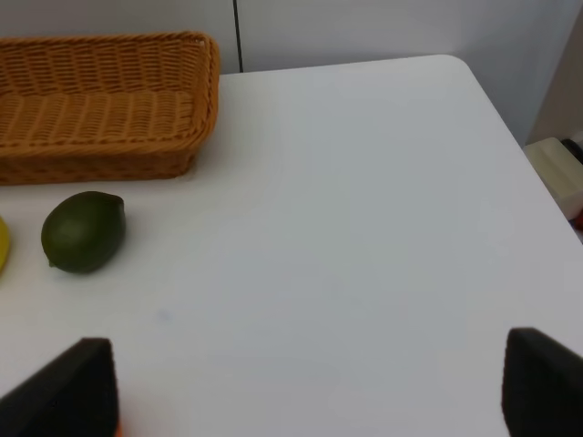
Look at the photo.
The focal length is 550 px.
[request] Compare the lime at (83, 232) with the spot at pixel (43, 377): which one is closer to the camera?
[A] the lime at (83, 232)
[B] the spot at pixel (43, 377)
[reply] B
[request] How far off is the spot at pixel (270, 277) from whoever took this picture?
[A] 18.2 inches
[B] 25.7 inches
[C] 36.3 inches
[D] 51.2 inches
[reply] A
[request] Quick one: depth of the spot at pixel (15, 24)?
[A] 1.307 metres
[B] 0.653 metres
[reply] B
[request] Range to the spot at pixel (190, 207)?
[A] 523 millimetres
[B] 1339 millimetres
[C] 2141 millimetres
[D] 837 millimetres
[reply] A
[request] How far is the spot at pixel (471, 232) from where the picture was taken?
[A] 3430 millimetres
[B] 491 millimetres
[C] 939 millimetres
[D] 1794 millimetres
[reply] B
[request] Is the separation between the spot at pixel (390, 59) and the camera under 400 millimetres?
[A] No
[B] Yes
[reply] A
